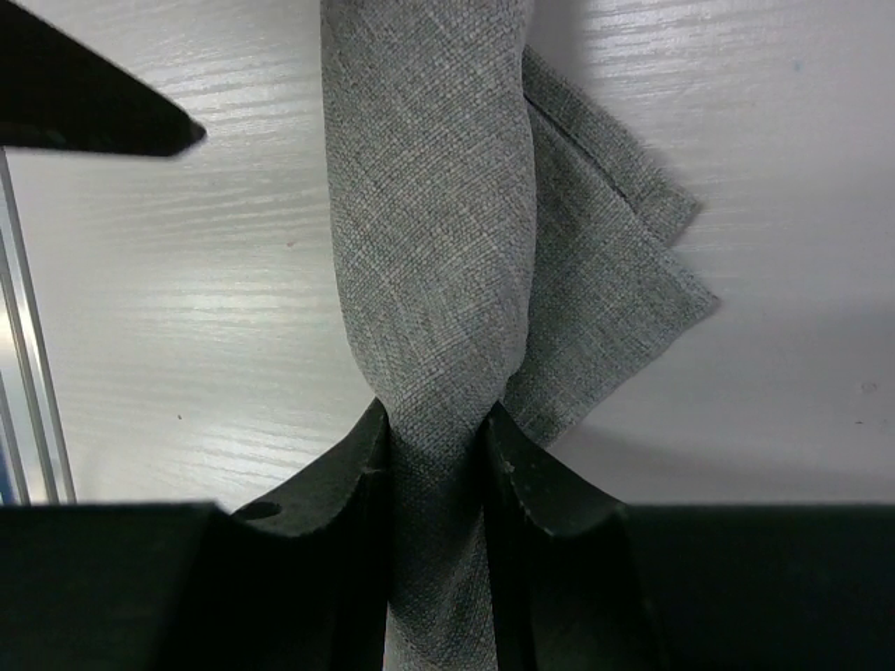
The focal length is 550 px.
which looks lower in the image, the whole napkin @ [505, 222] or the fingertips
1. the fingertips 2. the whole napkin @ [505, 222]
1
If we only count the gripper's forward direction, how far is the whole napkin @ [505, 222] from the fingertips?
0.008 meters
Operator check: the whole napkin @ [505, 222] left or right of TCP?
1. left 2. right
2
